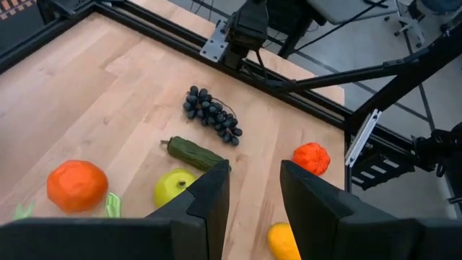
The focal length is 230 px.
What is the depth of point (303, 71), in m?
0.732
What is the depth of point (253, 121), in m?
0.555
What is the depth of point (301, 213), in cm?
8.2
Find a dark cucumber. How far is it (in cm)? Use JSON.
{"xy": [198, 156], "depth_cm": 43.1}
